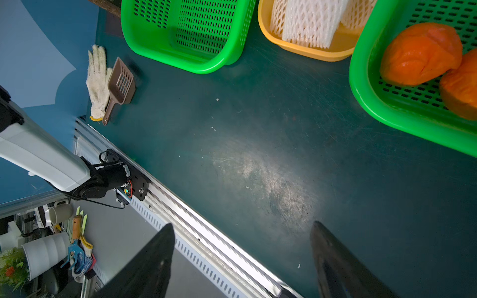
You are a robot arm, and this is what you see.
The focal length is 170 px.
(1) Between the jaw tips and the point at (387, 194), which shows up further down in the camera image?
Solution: the jaw tips
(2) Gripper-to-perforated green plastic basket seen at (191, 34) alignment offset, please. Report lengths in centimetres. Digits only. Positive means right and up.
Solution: (-11.2, 11.9)
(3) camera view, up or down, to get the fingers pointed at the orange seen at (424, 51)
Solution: up
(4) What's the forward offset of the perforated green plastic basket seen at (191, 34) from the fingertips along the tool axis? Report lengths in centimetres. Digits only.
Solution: 37.9
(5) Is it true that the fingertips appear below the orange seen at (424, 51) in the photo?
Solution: yes
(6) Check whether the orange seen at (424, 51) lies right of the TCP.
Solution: yes
